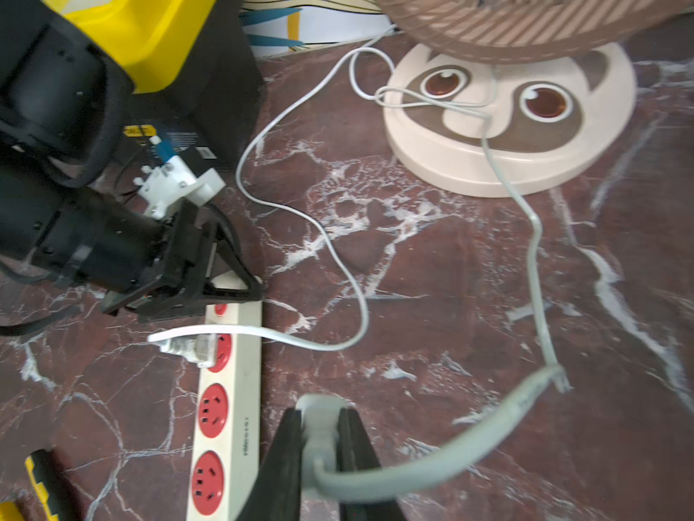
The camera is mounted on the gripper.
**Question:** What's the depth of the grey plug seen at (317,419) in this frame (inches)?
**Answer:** 3.4 in

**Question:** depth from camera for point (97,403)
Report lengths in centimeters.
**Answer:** 28.4 cm

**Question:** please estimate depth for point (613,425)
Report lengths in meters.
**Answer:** 0.213 m

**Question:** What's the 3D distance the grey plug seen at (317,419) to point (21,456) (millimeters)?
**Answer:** 414 mm

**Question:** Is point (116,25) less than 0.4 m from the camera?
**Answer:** Yes

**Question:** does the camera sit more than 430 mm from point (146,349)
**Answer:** No

